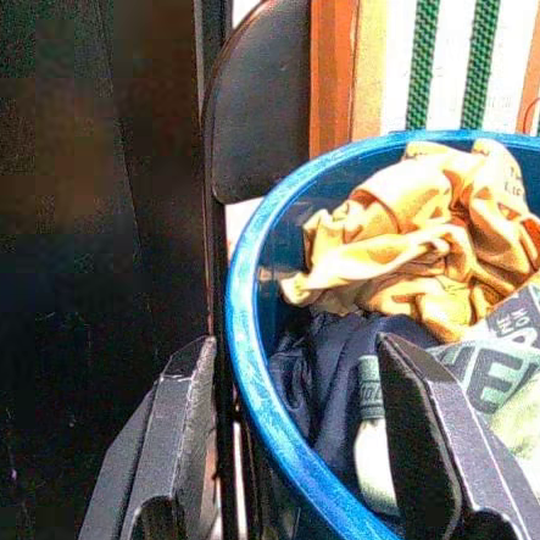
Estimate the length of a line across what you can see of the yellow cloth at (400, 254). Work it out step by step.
Real span: about 15.4 cm
Endpoints: (287, 300), (526, 205)
Span in the image = sqrt((526 - 287)^2 + (300 - 205)^2) = 257 px
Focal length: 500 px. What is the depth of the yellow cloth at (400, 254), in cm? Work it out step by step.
Distance from the camera = focal length * real span / span in the image = 500 * 15.4 / 257 = 30.0 cm
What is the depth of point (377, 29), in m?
0.319
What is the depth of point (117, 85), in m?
0.201
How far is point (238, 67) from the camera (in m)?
0.397
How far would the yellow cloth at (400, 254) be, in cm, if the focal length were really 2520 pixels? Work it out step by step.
Distance from the camera = focal length * real span / span in the image = 2520 * 15.4 / 257 = 151.0 cm
